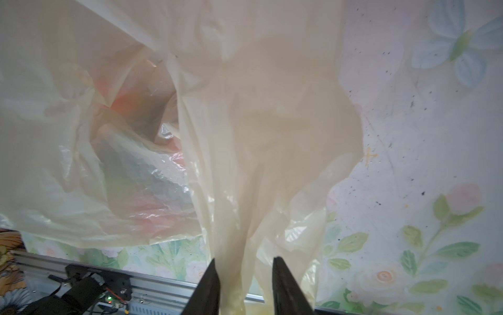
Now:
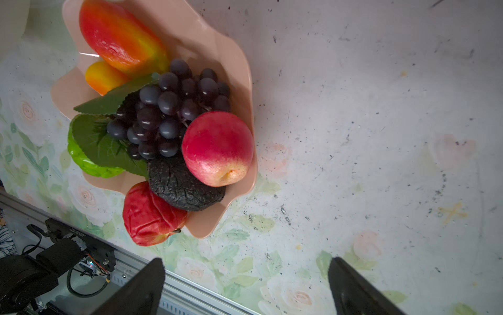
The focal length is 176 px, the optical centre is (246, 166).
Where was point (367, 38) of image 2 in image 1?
[274, 62]
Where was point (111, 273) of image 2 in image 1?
[129, 303]
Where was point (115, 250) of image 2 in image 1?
[131, 277]
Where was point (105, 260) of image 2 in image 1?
[122, 290]
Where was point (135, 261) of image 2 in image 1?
[150, 282]
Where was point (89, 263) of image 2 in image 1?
[108, 299]
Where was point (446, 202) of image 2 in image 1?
[360, 149]
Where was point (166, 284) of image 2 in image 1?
[180, 296]
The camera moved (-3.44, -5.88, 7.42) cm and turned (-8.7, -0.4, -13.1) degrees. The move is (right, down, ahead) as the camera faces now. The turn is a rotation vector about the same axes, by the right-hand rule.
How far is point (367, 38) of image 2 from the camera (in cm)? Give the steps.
Same point in image 1: (274, 62)
Lens distortion: small, but non-square pixels can throw off triangulation
Estimated depth ~ 16.4 cm
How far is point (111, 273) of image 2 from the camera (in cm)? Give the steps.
Same point in image 1: (129, 303)
Lens distortion: small, but non-square pixels can throw off triangulation
Estimated depth ~ 43.3 cm
